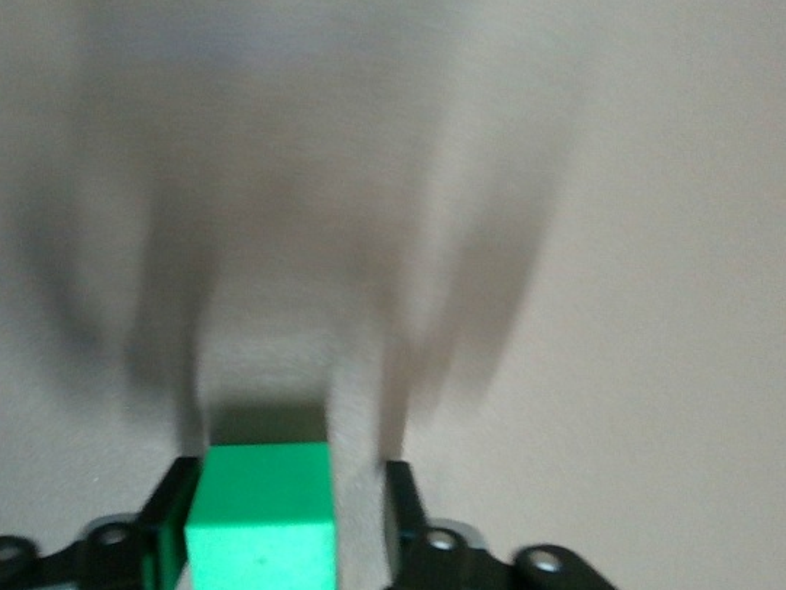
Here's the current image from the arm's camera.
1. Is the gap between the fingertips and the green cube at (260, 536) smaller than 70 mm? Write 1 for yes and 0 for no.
1
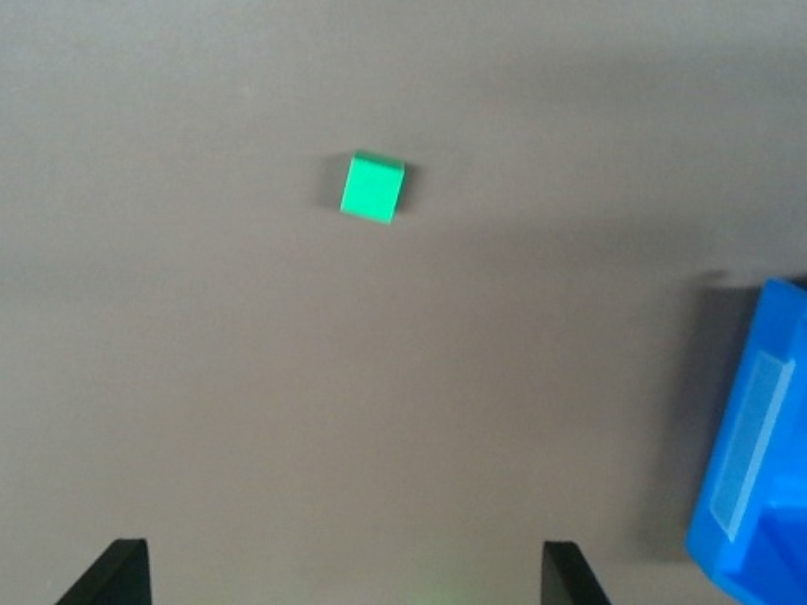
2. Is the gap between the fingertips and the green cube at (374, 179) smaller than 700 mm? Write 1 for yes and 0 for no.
1
